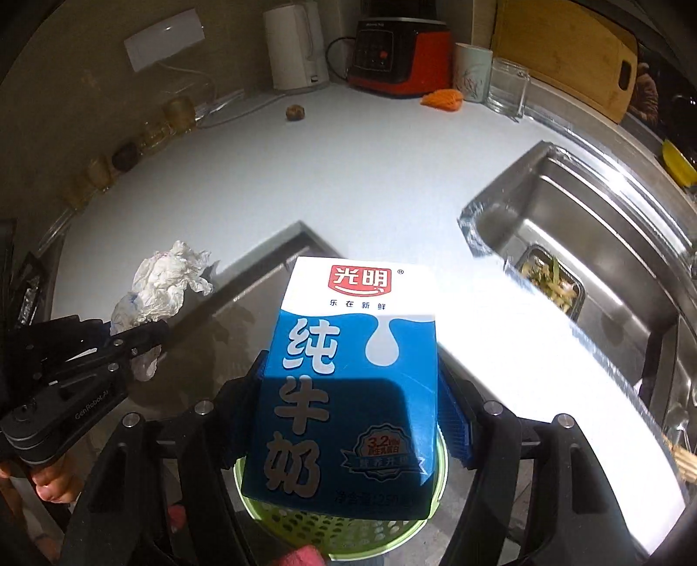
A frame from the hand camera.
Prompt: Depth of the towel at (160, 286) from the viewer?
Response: 15.4 cm.

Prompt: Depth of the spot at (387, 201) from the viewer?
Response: 26.4 cm.

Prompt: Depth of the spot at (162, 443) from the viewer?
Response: 5.7 cm.

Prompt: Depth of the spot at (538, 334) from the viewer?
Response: 17.4 cm.

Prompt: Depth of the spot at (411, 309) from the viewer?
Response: 10.5 cm.

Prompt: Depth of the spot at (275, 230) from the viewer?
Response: 25.4 cm.

